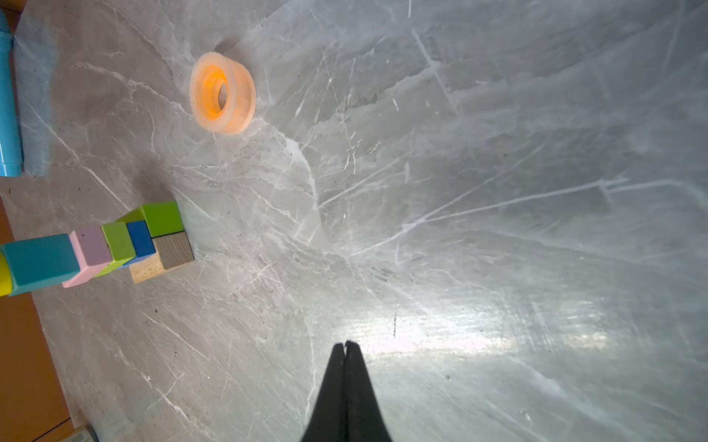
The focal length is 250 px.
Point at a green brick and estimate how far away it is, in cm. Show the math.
Pixel: (160, 217)
Edges: (146, 203), (153, 237)
Size in the image = sqrt((153 - 146)**2 + (237 - 203)**2) = 35 px
Real size ~ 3.0 cm
Distance from the camera = focal length * real size / size in the image = 250 * 3.0 / 35 = 21.4 cm
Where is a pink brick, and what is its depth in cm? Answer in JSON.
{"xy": [87, 238], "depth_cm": 18.8}
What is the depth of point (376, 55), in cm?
14.5
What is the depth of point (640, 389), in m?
0.115
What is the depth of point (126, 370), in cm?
35.8
